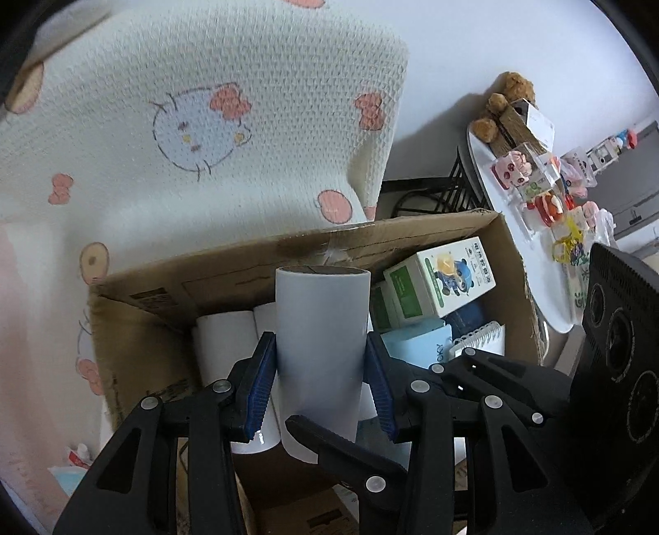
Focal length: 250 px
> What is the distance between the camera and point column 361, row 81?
20.4 cm or so.
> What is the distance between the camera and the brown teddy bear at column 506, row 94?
37.8 cm or so.
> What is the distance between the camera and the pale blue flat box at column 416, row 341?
16.1 cm or so.
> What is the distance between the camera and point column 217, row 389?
7.2 cm or so.
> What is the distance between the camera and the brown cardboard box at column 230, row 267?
10.8 cm or so.
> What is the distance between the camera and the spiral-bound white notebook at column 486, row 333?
17.1 cm or so.
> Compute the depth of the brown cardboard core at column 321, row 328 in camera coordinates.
The brown cardboard core at column 321, row 328 sits about 9.2 cm away.
